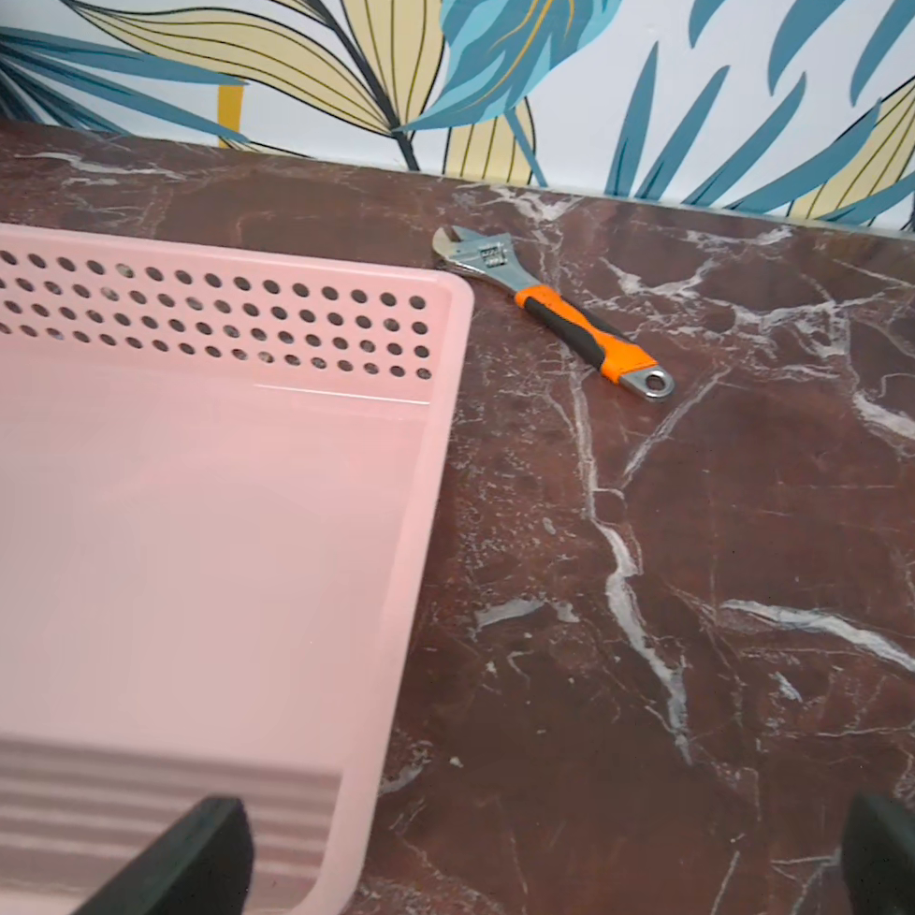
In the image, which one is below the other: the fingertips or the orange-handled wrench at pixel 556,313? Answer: The fingertips
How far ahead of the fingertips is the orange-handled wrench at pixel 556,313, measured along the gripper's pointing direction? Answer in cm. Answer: About 34.4 centimetres
